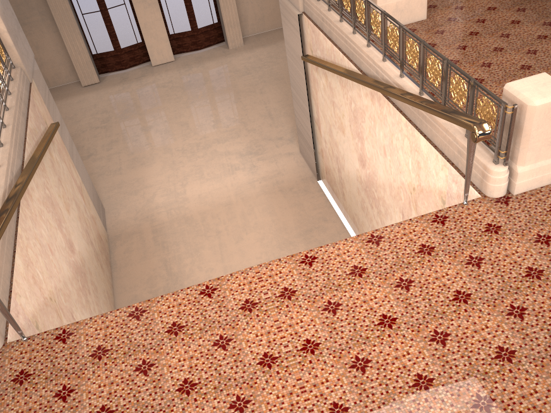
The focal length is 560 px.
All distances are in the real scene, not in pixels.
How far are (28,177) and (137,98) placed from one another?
8.94m

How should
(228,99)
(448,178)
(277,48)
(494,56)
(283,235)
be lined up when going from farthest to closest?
(277,48)
(228,99)
(283,235)
(494,56)
(448,178)

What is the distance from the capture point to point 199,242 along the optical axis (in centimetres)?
945

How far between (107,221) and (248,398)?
7516 millimetres

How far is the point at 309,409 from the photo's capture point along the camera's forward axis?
11.0 ft

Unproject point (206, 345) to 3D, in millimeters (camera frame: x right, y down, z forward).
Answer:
(-494, 983, 3867)

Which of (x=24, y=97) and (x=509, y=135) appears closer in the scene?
(x=509, y=135)

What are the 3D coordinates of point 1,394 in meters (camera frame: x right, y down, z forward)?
(-1.92, 1.31, 3.79)

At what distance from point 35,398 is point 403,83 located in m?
4.48

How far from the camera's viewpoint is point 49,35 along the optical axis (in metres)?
14.7

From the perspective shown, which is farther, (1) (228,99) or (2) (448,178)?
(1) (228,99)

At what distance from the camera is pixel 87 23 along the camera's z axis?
14719 mm

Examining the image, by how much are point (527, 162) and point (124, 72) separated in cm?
1296

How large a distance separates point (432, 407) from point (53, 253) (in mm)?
4596

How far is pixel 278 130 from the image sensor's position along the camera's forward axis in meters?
11.9

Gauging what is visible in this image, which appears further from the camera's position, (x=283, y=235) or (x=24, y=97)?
(x=283, y=235)

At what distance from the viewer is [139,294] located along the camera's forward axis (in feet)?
28.4

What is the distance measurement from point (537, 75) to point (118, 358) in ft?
12.6

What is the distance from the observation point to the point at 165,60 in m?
15.4

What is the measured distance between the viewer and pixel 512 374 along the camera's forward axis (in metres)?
3.32

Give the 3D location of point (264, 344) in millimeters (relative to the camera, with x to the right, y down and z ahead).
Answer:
(-80, 961, 3795)

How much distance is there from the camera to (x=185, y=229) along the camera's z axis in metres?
9.79

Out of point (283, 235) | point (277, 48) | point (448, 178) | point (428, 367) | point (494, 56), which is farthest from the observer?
point (277, 48)
